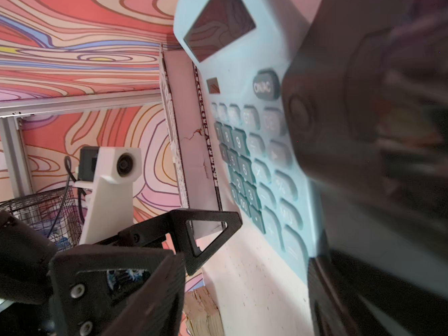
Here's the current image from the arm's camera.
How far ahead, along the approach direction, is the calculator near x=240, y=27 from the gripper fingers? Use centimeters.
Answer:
4.1 centimeters from the fingertips.
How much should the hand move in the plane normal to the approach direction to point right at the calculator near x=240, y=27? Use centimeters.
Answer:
Move the gripper 0.5 centimeters left and 8.5 centimeters up.
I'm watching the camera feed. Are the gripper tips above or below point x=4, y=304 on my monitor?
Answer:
The gripper tips appear above point x=4, y=304 in the image.
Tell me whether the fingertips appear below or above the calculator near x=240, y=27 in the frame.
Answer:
The fingertips appear below the calculator near x=240, y=27 in the frame.
